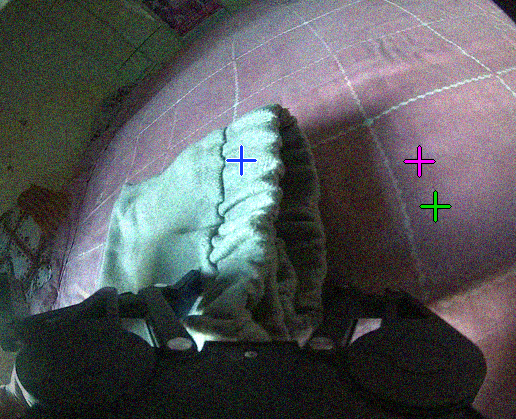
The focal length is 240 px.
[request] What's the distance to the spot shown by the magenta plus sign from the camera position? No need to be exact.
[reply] In camera coordinates, the spot shown by the magenta plus sign has a depth of 5 inches.
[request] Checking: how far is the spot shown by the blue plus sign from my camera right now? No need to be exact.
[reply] The range from the camera to the spot shown by the blue plus sign is 5 inches.
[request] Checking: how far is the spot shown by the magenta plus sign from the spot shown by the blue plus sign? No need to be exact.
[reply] The segment joining the spot shown by the magenta plus sign and the spot shown by the blue plus sign has a length of 5 inches.
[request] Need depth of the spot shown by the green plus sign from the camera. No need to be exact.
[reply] From the lens, the spot shown by the green plus sign is about 5 inches away.
